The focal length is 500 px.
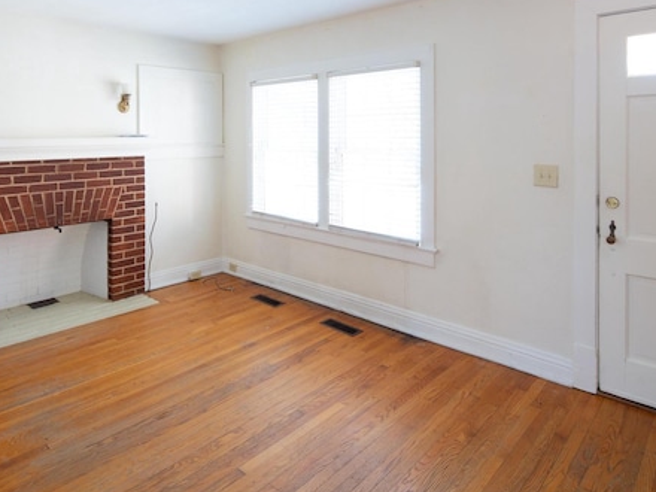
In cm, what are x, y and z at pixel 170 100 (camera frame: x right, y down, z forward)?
(-149, -138, 471)

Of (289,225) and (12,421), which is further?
(289,225)

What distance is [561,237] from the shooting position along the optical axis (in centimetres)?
293

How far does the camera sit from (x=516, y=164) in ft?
10.1

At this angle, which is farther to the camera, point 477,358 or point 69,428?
point 477,358

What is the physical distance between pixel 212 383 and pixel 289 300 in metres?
1.58

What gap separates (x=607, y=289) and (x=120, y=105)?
3964mm

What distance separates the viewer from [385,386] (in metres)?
2.98

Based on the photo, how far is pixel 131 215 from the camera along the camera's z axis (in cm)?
449

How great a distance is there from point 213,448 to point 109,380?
1.02 metres

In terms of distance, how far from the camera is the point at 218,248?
5331mm

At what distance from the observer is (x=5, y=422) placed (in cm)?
257

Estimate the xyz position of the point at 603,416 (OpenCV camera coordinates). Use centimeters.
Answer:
(142, 88, 266)

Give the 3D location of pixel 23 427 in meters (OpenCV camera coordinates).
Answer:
(-1.54, 0.91, 2.53)

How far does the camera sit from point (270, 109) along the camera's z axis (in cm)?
464

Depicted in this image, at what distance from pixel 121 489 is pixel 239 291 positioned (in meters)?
2.71

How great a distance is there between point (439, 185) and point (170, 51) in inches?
114

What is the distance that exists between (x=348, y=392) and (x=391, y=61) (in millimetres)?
2279

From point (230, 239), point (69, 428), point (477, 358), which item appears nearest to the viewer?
point (69, 428)

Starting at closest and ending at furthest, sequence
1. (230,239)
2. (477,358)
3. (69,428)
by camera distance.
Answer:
(69,428), (477,358), (230,239)

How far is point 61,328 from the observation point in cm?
379

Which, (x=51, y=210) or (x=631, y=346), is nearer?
(x=631, y=346)

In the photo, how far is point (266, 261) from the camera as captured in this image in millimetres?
4898
